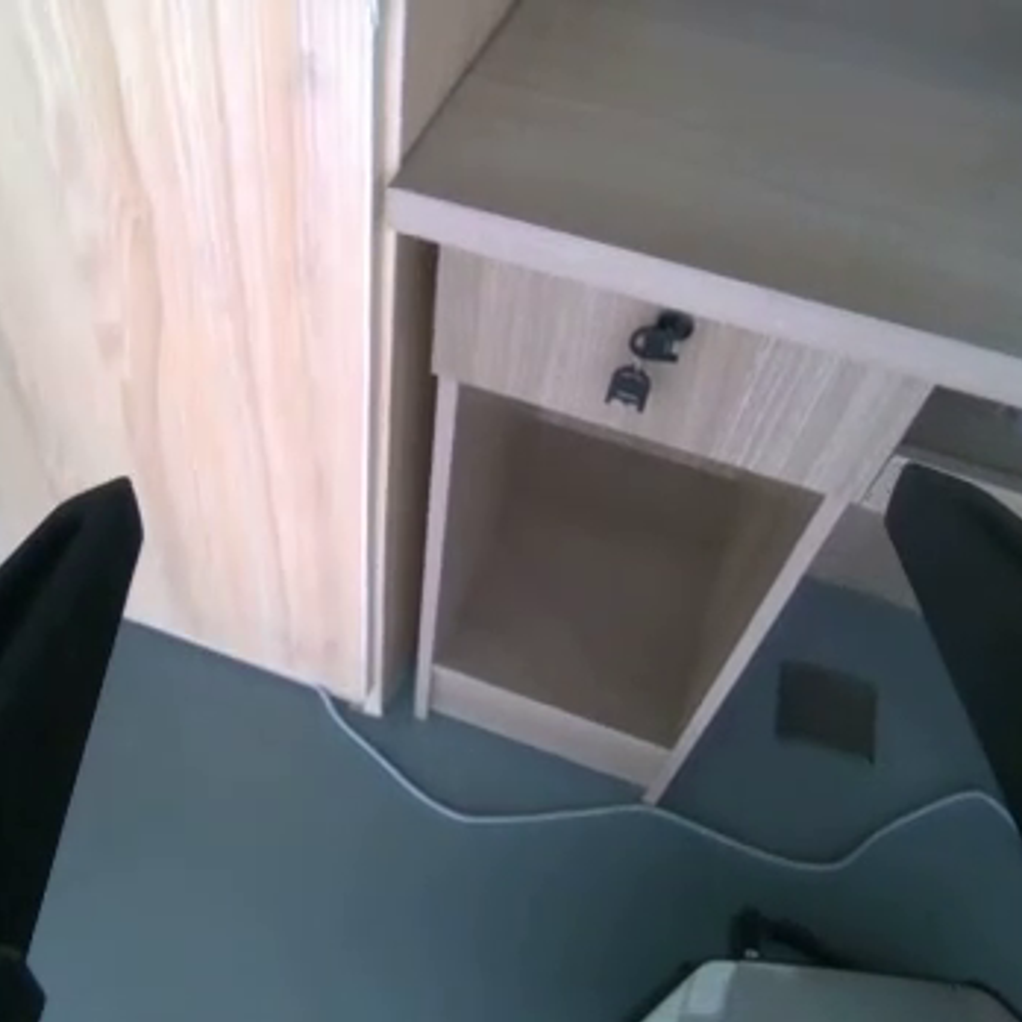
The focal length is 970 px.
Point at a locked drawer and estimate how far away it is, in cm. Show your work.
Location: (676, 380)
Edges: (437, 310), (894, 443)
Span in the image = sqrt((894 - 437)^2 + (443 - 310)^2) = 476 px
Real span ≈ 27.4 cm
Distance from the camera = focal length * real span / span in the image = 970 * 27.4 / 476 = 55.8 cm
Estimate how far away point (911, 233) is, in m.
0.53
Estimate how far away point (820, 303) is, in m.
0.48
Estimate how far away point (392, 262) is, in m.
0.56
